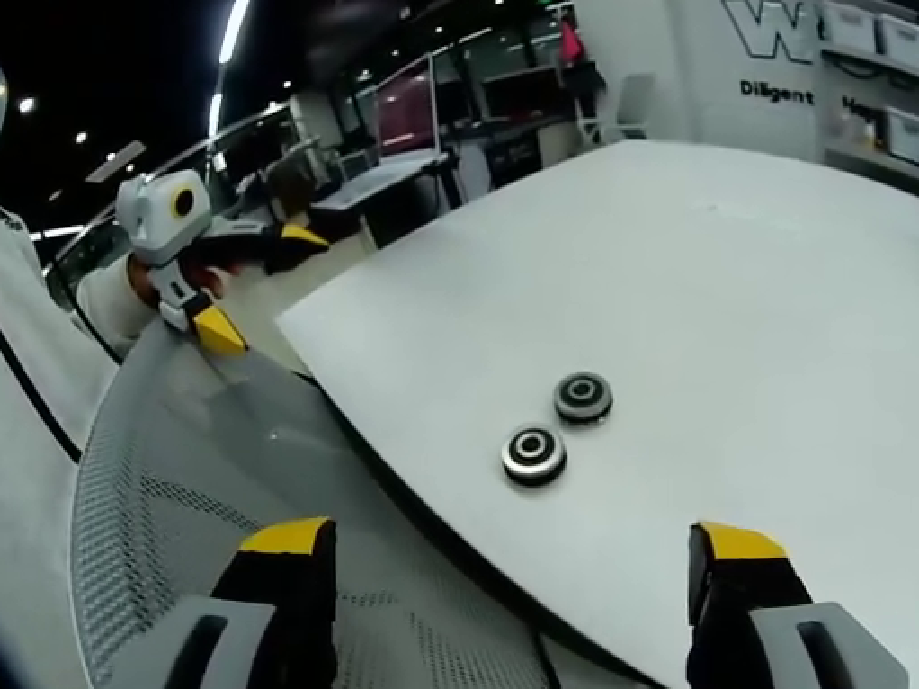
width check, the small metal wheel at (531, 456) vs 2 inches: is it wider
Write 1 for yes and 0 for no.
Answer: 0
Tell me how far into the scene the small metal wheel at (531, 456) sits, measured from the camera. Answer in inches. Roughly is fine.
Answer: 9
